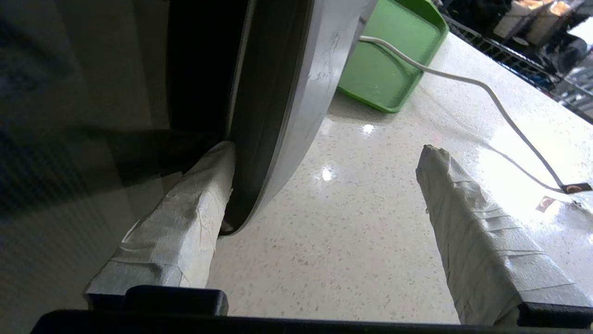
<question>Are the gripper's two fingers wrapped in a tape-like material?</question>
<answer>Yes, both fingers are wrapped in a pale, tape-like material.</answer>
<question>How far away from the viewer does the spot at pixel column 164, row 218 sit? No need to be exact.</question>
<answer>3 inches</answer>
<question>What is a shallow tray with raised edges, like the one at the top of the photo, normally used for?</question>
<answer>Holding or carrying items</answer>
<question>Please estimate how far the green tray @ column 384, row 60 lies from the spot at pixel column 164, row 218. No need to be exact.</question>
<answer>18 inches</answer>
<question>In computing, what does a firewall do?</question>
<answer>A firewall monitors network traffic and blocks connections that its rules don't allow.</answer>
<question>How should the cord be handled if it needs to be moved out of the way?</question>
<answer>Lift it gently without yanking</answer>
